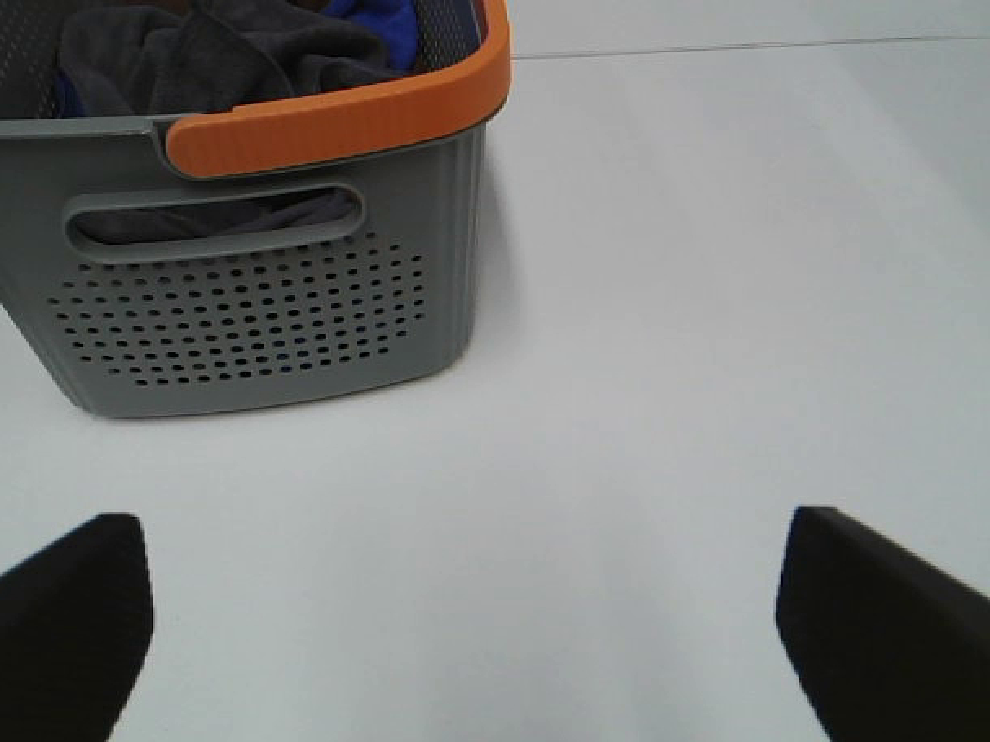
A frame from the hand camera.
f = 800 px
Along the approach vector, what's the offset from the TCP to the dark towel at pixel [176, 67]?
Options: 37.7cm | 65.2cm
37.7cm

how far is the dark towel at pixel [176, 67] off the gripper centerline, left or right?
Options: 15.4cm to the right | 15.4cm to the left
15.4cm to the left

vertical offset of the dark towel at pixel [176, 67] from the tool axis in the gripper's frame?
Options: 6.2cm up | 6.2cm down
6.2cm up

